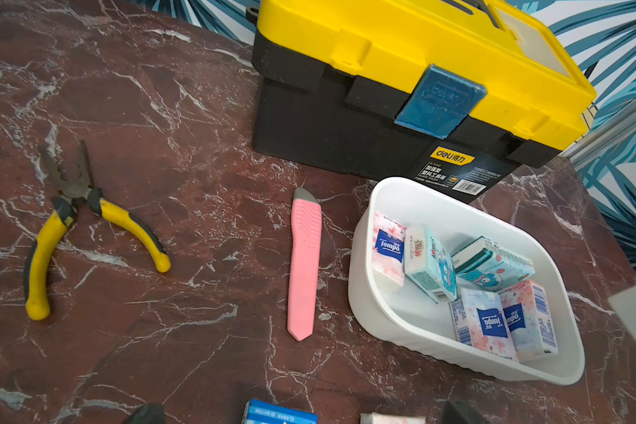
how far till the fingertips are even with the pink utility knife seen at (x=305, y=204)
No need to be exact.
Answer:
Around 0.25 m
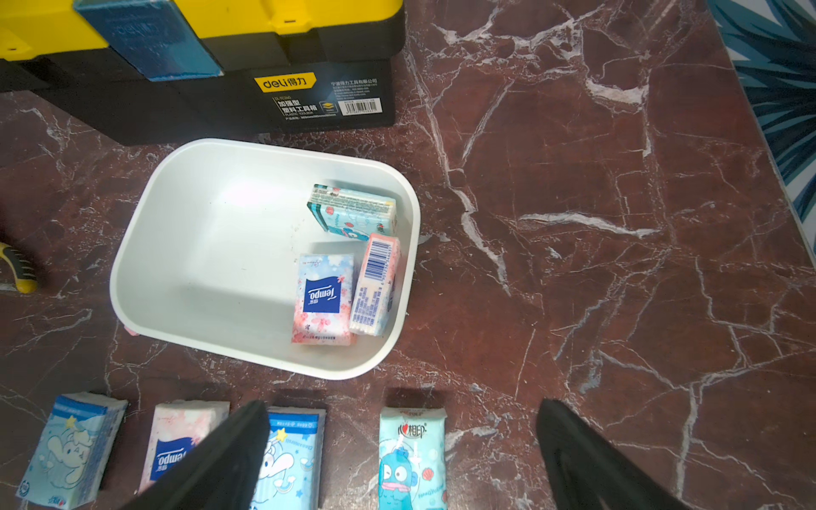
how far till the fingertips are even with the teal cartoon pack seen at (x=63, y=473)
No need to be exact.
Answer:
Around 0.07 m
